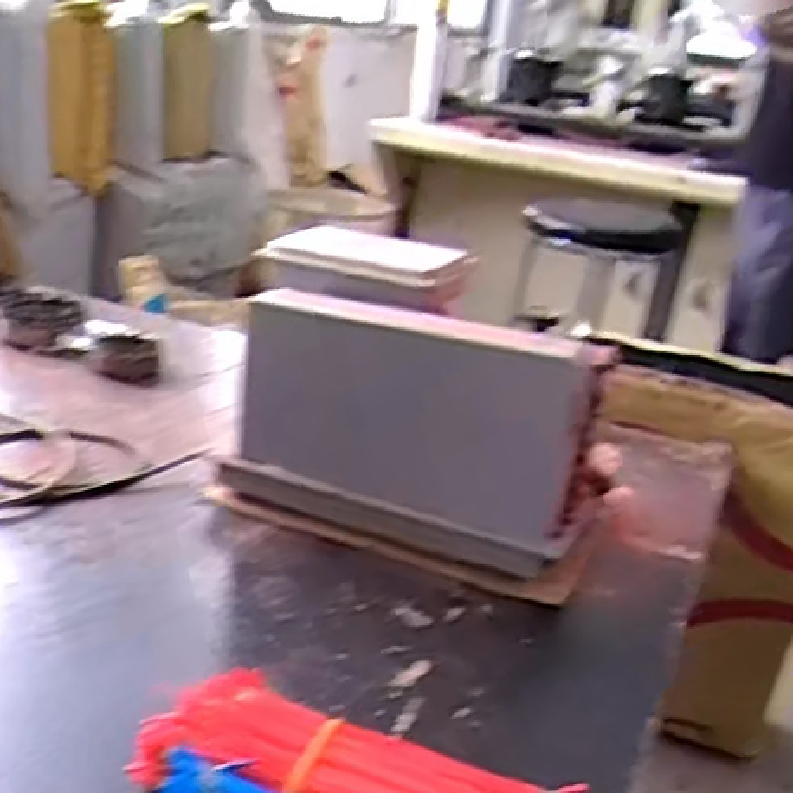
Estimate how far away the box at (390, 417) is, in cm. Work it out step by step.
Edges: (239, 393), (582, 466)
True size ~ 30.8 cm
Apparent size = sqrt((582 - 239)**2 + (466 - 393)**2) = 351 px
Focal length ~ 1030 px
Distance from the camera = focal length * true size / apparent size = 1030 * 30.8 / 351 = 90.4 cm
